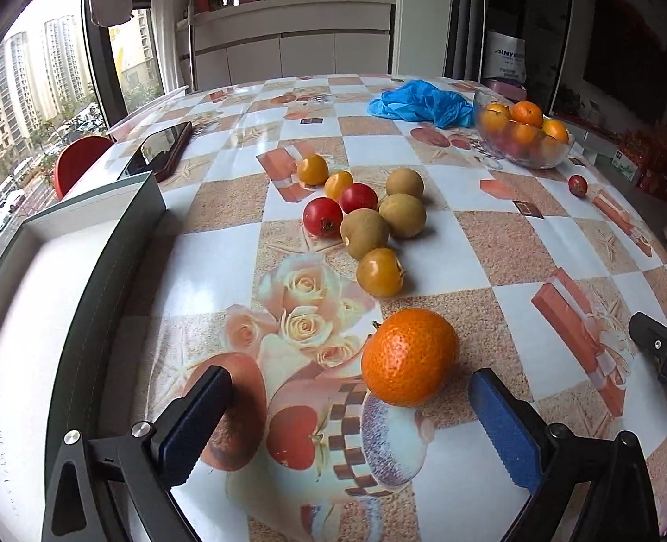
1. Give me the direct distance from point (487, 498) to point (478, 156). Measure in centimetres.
28.4 centimeters
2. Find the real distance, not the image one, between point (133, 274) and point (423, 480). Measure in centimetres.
19.8 centimeters
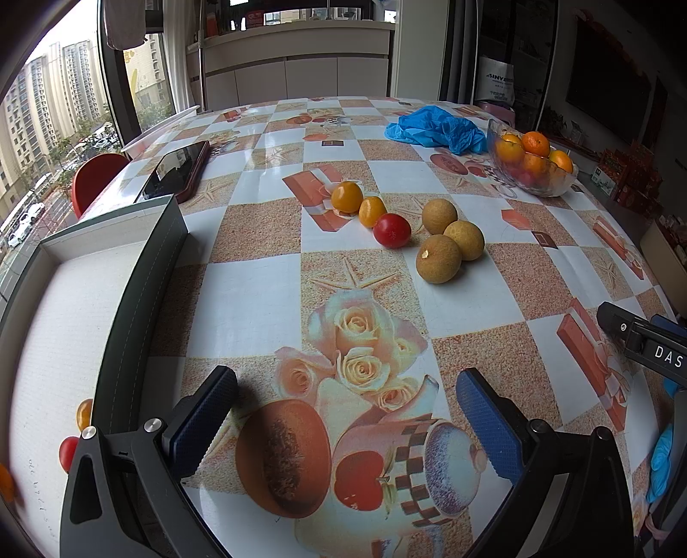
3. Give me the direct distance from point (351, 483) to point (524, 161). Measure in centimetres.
30.0 centimeters
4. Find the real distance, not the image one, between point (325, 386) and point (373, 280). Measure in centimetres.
6.6 centimeters
